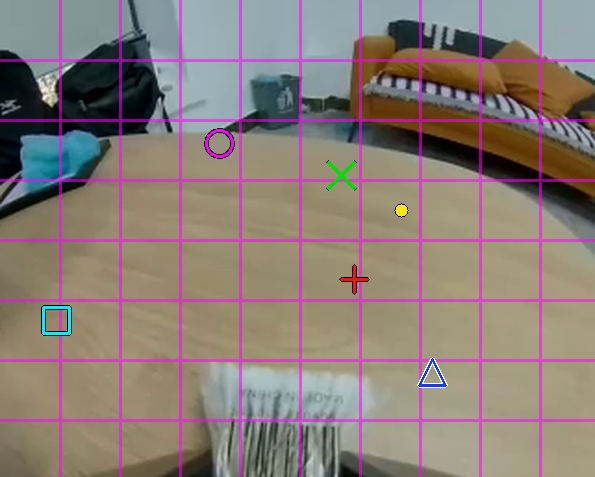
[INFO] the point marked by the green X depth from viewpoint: 31 cm
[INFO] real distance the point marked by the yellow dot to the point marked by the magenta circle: 27 cm
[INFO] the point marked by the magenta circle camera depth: 40 cm
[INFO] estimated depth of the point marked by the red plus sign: 19 cm
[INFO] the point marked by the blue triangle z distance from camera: 14 cm
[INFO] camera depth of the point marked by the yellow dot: 26 cm
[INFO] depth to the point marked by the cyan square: 17 cm
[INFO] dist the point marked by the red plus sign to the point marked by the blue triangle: 8 cm
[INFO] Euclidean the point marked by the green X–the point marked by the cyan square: 30 cm
